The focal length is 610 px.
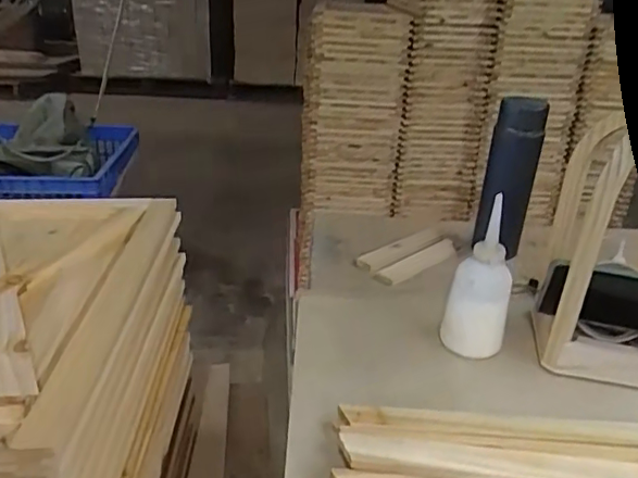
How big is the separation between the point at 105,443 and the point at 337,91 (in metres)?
1.098

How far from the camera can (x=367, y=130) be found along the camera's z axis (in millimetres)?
1497

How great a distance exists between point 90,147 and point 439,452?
1737 mm

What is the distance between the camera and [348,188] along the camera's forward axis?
1.603m

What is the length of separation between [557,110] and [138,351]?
1294 mm

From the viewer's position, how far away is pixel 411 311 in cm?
71.2

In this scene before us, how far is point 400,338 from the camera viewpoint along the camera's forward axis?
661mm

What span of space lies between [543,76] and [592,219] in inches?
39.92

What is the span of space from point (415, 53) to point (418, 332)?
935 millimetres

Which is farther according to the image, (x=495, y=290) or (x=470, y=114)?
(x=470, y=114)

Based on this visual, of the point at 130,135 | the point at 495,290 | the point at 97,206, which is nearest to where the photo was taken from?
the point at 495,290

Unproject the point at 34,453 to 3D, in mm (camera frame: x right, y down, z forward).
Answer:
(-164, 124, 351)

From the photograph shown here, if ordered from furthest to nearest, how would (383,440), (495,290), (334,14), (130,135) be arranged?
1. (130,135)
2. (334,14)
3. (495,290)
4. (383,440)

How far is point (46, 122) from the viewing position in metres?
2.170

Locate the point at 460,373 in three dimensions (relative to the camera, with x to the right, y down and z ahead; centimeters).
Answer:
(14.1, 13.4, 60.7)

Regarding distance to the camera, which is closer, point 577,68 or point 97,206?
point 97,206

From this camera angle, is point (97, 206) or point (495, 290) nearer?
point (495, 290)

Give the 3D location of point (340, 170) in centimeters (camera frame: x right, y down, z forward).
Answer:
(5.6, -17.7, 156.3)

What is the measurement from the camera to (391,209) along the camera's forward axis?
1.628 metres

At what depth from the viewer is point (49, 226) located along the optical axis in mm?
622

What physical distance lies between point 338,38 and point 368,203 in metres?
0.439

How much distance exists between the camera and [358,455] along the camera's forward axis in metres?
0.463

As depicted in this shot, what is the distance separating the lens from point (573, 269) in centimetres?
55.8
